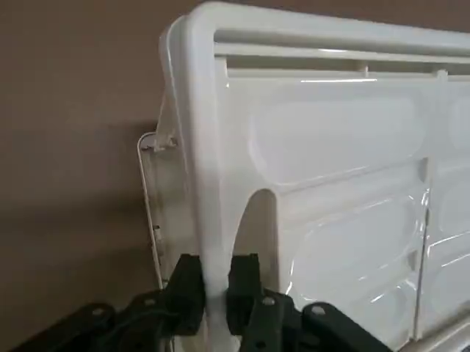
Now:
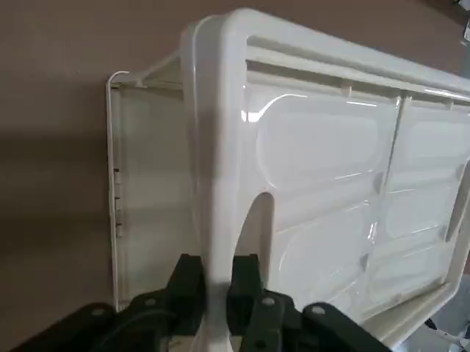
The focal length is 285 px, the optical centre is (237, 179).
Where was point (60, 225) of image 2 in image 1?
[111, 288]
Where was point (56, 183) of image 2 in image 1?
[103, 248]
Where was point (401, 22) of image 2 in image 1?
[437, 15]
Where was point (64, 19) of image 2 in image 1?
[95, 99]
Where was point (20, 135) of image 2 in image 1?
[68, 208]
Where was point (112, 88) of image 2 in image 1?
[142, 150]
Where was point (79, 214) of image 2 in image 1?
[128, 275]
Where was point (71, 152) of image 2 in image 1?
[114, 216]
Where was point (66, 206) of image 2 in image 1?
[115, 269]
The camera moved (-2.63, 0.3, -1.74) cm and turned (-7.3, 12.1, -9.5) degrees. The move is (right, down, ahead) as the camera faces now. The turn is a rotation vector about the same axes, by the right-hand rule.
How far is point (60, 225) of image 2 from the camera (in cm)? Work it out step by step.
In image 1: (111, 288)
Lens distortion: small
With the camera's turn undone = (111, 288) rotated by (7.3, -12.1, 9.5) degrees = (22, 230)
Shift in x = 22 - 60 = -38 px
Pixels from centre = 22 - 237 = -215 px
Depth = (focal length * move right - pixels from centre * move ahead) / shift = (285 * (-2.63) - (-215) * (-1.74)) / (-38) = (-749.55 - 374.1) / (-38) = -1123.65 / (-38) = 29.6 cm
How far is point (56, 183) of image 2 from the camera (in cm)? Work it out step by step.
In image 1: (103, 248)
Lens distortion: small
With the camera's turn undone = (103, 248) rotated by (7.3, -12.1, 9.5) degrees = (16, 186)
Shift in x = 16 - 56 = -40 px
Pixels from centre = 16 - 237 = -221 px
Depth = (focal length * move right - pixels from centre * move ahead) / shift = (285 * (-2.63) - (-221) * (-1.74)) / (-40) = (-749.55 - 384.54) / (-40) = -1134.09 / (-40) = 28.4 cm
